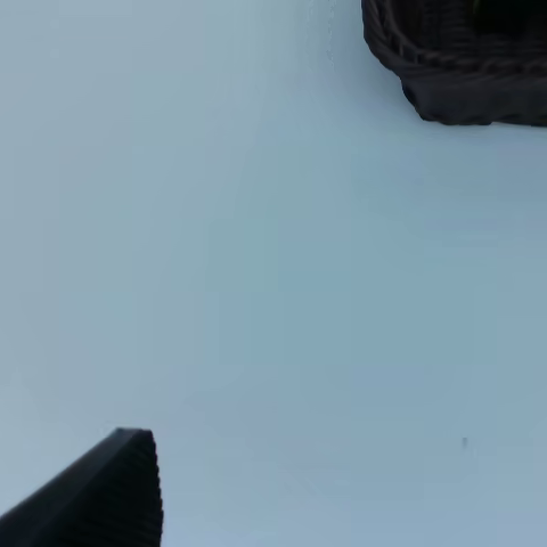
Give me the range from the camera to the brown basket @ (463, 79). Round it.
34 cm
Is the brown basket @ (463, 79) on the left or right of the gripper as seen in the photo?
right
